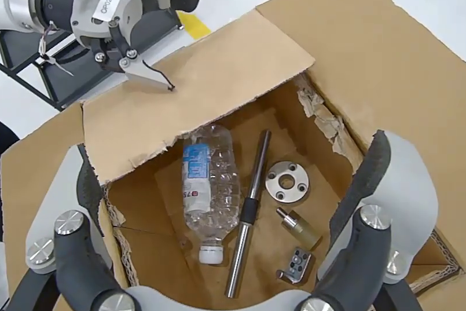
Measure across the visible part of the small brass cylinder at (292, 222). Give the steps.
Real size ≈ 6.5 cm
Endpoints: (278, 207), (315, 247)
Apparent size = √((315 − 278)² + (247 − 207)²) = 54 px
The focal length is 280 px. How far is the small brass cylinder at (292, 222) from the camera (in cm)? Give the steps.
Depth = focal length × real size / apparent size = 280 × 6.5 / 54 = 33.7 cm
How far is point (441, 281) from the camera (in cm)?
18.1
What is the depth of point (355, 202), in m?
0.088
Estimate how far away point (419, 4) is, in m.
1.225
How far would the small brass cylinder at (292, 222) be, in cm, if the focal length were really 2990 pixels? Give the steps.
Depth = focal length × real size / apparent size = 2990 × 6.5 / 54 = 359.9 cm
